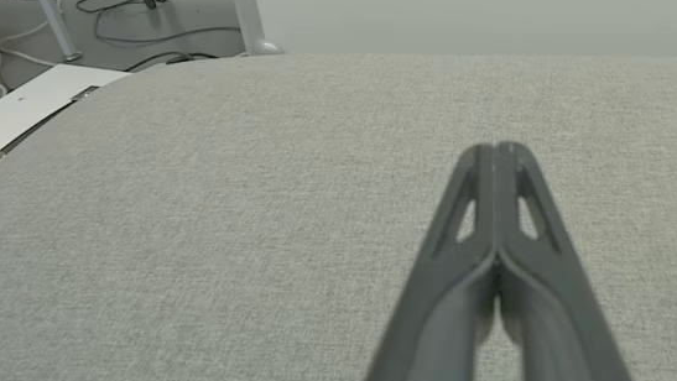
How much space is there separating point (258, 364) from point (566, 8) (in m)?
0.529

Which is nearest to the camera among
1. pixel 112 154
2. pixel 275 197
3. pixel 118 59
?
pixel 275 197

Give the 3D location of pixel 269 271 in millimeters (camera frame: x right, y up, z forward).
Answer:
(-31, -37, 305)

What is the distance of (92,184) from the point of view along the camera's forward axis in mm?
396

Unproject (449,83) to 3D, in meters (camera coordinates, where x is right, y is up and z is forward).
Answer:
(0.078, 0.076, 0.418)

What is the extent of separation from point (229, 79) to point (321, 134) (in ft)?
0.415

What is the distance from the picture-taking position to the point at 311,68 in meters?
0.480

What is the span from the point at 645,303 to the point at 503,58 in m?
0.249

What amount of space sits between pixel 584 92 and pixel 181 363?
11.10 inches

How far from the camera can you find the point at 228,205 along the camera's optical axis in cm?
34.9

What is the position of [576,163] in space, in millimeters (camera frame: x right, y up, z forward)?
(131, 14, 317)

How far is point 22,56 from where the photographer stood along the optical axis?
1.473 metres

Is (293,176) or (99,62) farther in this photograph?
(99,62)

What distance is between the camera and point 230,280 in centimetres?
30.5

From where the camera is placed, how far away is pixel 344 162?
0.358 meters

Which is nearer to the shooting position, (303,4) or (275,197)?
(275,197)

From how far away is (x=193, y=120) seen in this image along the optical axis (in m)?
0.432

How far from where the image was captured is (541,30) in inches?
25.61

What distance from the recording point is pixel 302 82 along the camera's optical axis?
453 millimetres

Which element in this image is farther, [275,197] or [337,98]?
[337,98]

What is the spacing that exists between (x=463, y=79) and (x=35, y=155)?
0.961 feet

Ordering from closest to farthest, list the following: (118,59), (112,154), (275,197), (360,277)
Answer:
(360,277), (275,197), (112,154), (118,59)
